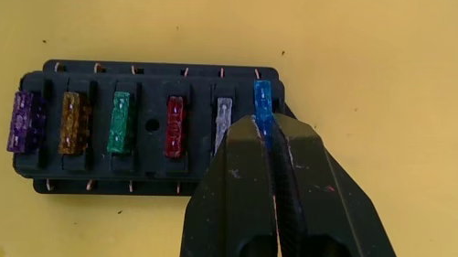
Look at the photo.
<question>distance camera the purple fuse seen at 23,123</question>
<answer>0.118 metres</answer>
<question>Could you estimate how far the blue fuse seen at 261,98 is from the camera?</question>
<answer>0.112 metres</answer>
<question>Before I go further, how long is the orange fuse seen at 73,123?</question>
<answer>0.021 metres</answer>
<question>For this image, determine the depth of the red fuse seen at 175,125.</question>
<answer>0.122 metres</answer>
